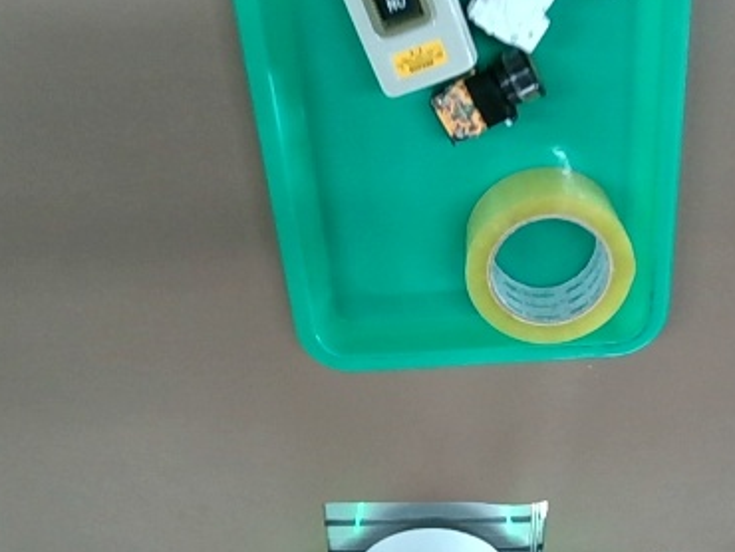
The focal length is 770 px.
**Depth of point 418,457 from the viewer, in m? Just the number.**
0.640

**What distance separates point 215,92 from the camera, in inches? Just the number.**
20.1

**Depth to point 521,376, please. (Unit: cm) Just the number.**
59.4

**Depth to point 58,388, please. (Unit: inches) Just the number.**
25.0

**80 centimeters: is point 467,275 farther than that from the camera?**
No.

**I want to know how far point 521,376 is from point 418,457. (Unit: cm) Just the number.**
11.6

